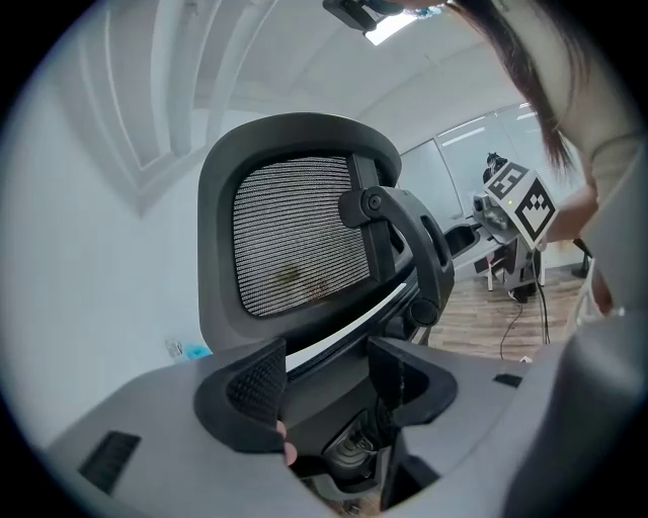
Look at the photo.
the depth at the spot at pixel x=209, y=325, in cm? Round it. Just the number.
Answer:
9
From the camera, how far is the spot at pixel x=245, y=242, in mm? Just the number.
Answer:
96
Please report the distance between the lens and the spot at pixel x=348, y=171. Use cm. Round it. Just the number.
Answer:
11
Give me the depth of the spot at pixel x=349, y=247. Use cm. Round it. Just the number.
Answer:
12
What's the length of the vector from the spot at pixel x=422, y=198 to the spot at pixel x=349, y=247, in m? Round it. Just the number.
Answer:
2.87
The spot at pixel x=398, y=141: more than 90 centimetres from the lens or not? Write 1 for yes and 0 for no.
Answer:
1
